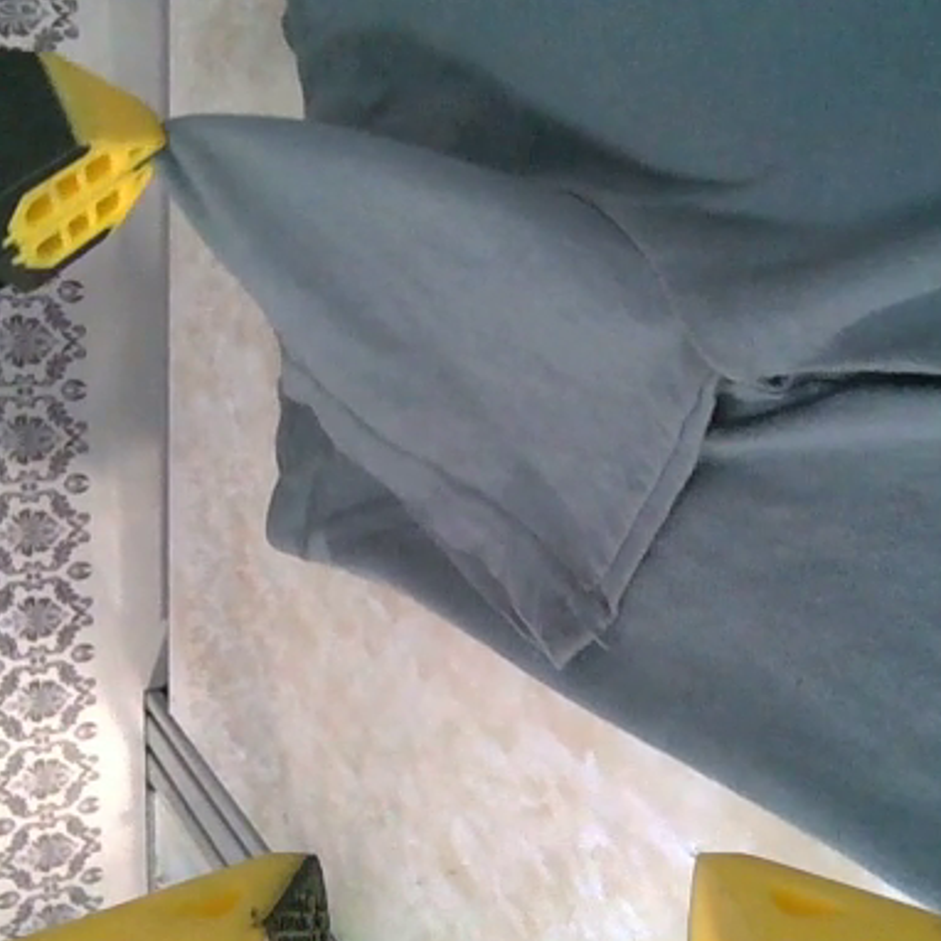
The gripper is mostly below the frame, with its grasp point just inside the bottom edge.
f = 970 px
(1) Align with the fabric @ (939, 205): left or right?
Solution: Right
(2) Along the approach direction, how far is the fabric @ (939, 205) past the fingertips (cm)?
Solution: About 13cm
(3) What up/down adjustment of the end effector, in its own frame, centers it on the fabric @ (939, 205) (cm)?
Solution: Up by 5cm
